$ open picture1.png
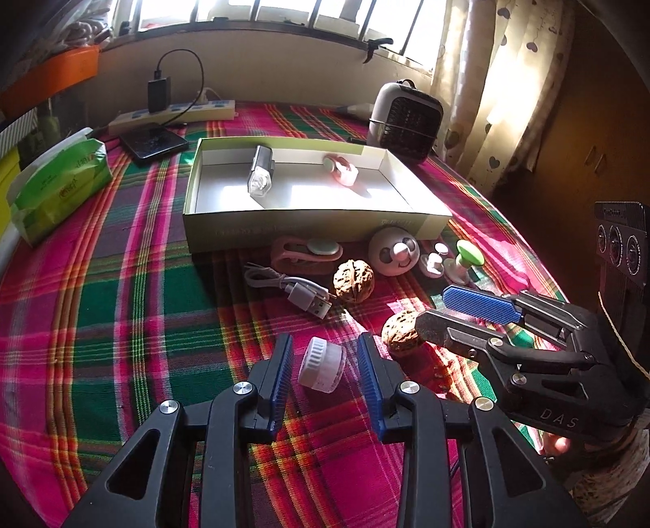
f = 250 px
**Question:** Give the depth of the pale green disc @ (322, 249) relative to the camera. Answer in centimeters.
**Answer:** 17.2 centimeters

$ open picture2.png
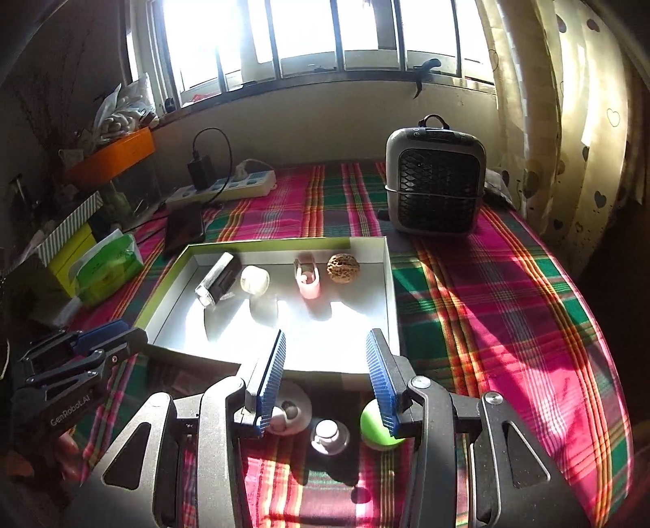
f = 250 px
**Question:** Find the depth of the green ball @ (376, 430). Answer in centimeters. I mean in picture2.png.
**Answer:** 12.5 centimeters

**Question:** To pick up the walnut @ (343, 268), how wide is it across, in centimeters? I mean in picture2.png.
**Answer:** 3.2 centimeters

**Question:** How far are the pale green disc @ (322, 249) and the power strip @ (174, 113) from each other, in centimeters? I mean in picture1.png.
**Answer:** 40.3 centimeters

